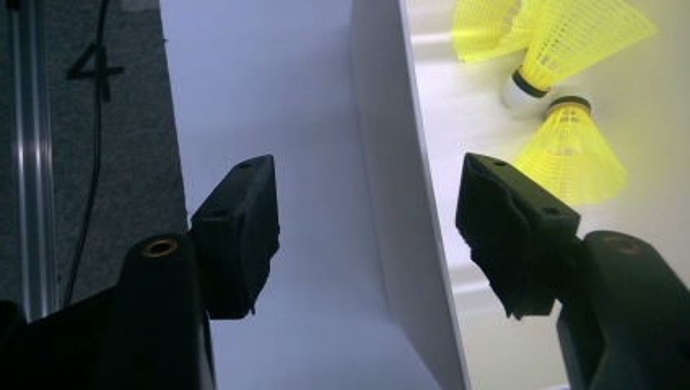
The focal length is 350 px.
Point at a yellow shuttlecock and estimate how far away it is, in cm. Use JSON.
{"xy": [567, 160], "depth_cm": 21.9}
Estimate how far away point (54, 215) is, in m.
0.852
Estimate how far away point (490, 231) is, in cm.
9.3
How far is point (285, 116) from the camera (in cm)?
25.4
